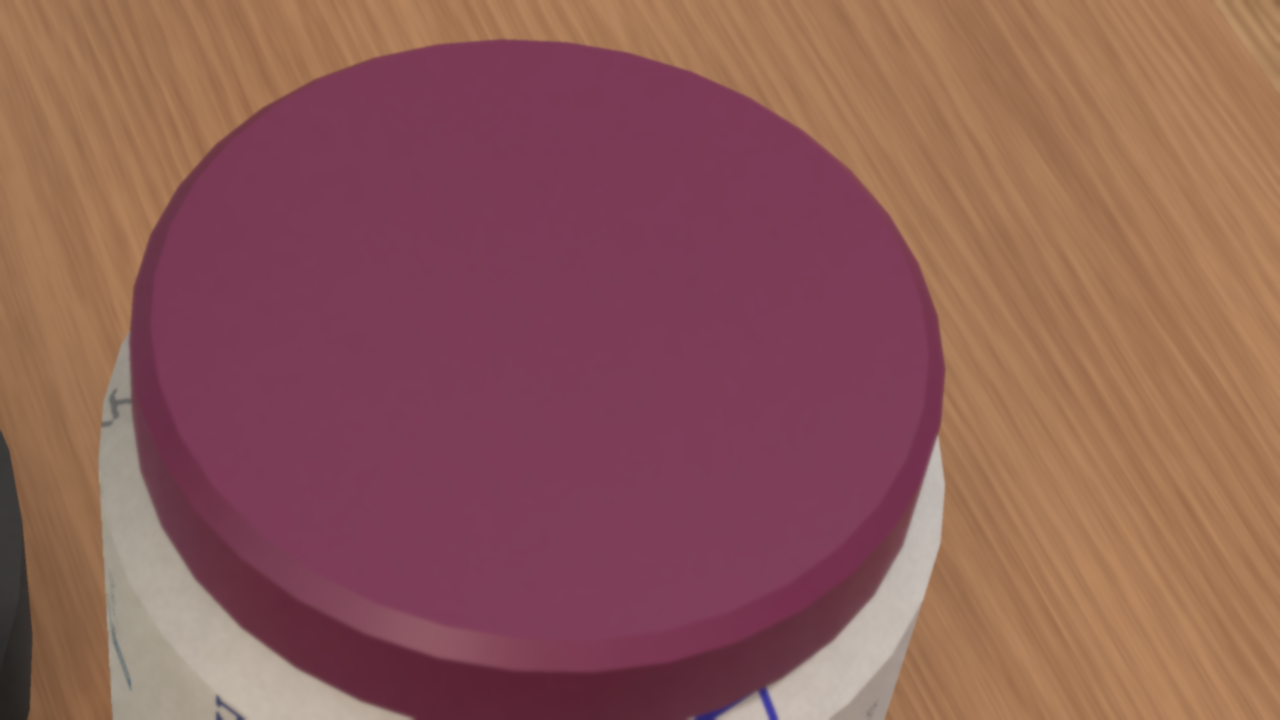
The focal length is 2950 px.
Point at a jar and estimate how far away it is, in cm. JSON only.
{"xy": [520, 409], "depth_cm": 27.2}
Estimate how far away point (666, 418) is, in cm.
27.3
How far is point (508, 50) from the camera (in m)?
0.301
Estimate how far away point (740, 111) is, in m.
0.299
